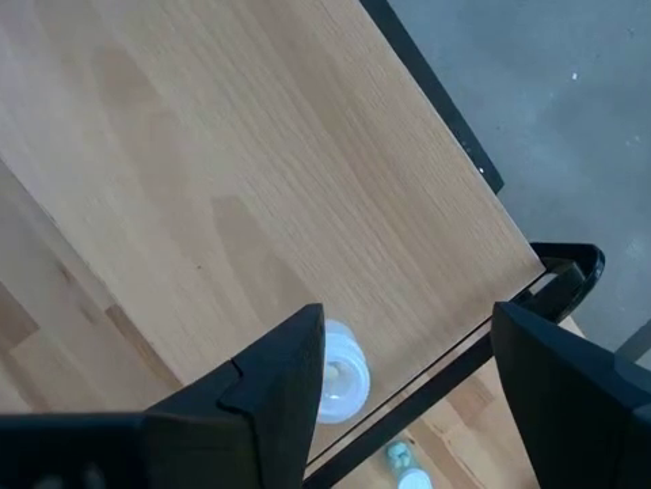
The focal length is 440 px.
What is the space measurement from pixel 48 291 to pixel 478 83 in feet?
3.832

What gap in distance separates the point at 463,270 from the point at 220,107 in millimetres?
158

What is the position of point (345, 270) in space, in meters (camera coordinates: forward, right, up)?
(0.240, 0.011, -0.014)

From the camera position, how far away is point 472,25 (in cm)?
121.0

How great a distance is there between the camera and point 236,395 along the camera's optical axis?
6.4 cm

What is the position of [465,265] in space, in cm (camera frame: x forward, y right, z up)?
(24.1, 8.0, -1.2)

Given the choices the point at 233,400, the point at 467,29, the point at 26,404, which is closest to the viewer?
the point at 233,400

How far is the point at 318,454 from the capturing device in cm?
23.5

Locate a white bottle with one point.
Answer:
(342, 368)

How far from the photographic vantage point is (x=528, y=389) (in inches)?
3.23

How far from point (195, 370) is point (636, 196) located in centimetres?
144.3

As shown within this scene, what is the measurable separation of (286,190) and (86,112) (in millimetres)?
106

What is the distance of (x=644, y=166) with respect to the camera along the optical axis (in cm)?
124.0

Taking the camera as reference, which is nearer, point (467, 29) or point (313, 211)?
point (313, 211)

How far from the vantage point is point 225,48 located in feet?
0.783

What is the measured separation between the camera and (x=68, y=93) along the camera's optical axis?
23.4 cm

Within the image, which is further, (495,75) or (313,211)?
(495,75)

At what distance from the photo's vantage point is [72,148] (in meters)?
0.233
